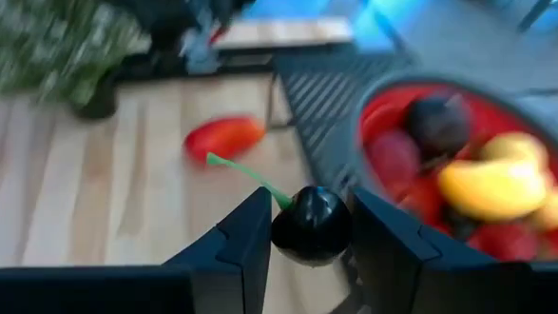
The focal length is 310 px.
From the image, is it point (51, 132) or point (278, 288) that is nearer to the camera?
point (278, 288)

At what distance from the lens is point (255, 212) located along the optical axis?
0.084m

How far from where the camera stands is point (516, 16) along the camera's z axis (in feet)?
8.760

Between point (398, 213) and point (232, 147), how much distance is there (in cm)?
37.6

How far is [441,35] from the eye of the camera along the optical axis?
239.0 centimetres

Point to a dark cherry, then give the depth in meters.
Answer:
(310, 225), 0.093 meters

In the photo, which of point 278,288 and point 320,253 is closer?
point 320,253

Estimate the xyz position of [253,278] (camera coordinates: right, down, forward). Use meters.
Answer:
(-0.006, 0.028, 0.072)

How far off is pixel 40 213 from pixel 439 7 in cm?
318.3

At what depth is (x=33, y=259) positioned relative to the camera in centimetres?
35.8

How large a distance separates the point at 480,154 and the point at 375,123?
102mm

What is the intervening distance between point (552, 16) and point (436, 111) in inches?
139.98

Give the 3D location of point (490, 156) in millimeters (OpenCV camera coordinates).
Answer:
(188, 0, 269)

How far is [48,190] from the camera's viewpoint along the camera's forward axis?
0.408 metres

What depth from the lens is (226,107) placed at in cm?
53.0

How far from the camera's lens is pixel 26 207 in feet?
1.284

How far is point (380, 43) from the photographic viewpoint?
223.5 centimetres

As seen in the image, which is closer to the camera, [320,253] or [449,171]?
[320,253]
